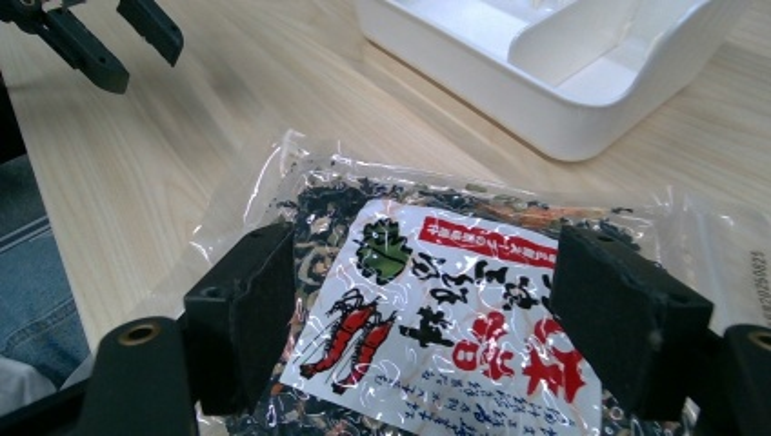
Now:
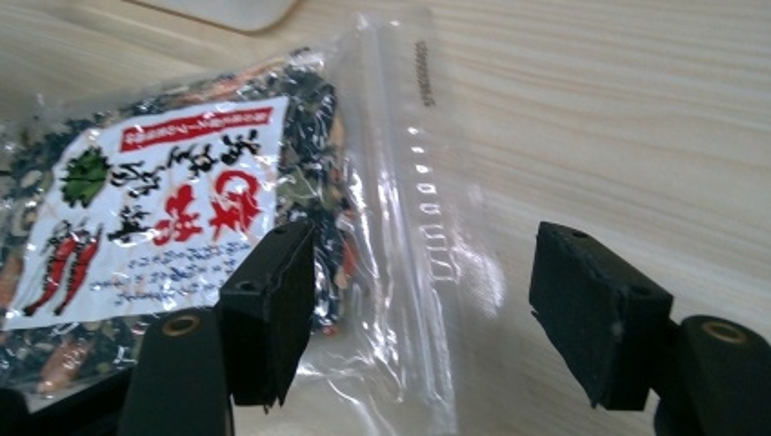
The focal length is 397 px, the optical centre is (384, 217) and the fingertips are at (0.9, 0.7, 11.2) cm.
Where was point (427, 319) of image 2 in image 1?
out of view
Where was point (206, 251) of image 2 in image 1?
[517, 403]
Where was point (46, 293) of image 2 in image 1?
[326, 360]
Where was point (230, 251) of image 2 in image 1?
[548, 417]
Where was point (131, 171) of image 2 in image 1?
[431, 266]
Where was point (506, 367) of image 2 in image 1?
out of view
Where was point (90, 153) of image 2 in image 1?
[385, 225]
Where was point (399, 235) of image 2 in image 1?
out of view
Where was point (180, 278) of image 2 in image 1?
[485, 421]
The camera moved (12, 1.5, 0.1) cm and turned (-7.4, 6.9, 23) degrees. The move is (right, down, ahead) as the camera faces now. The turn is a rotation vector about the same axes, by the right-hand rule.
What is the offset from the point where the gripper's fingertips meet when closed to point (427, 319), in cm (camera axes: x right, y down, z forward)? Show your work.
Same point in image 1: out of view, so can't triangulate
Depth by eye: about 14.1 cm
Right of the camera = (x - centre x) * depth / focal length = (427 - 384) * 14.1 / 397 = 1.5 cm
Down from the camera = (y - centre y) * depth / focal length = (319 - 217) * 14.1 / 397 = 3.6 cm
From the fingertips = (right, down, depth) - fingertips = (1.5, 3.6, 14.1) - (0.9, 0.7, 11.2) = (0.6, 2.9, 2.9) cm
Between the fingers? no
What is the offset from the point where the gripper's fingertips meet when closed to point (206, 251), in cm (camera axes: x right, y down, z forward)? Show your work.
Same point in image 1: (517, 403)
Lens distortion: small
With the camera's turn undone = (517, 403) rotated by (7.4, -6.9, -23) degrees = (509, 288)
Disparity in x = 509 - 206 = 303 px
Pixels from centre = 509 - 384 = 125 px
Depth = (focal length * move right - pixels from centre * move ahead) / disparity = (397 * 12 - 125 * 0.1) / 303 = (4764 - 12.5) / 303 = 4751.5 / 303 = 15.7 cm
Right of the camera = (x - centre x) * depth / focal length = (206 - 384) * 15.7 / 397 = -7.0 cm
Down from the camera = (y - centre y) * depth / focal length = (251 - 217) * 15.7 / 397 = 1.3 cm
From the fingertips = (right, down, depth) - fingertips = (-7.0, 1.3, 15.7) - (0.9, 0.7, 11.2) = (-7.9, 0.6, 4.5) cm
Between the fingers? no
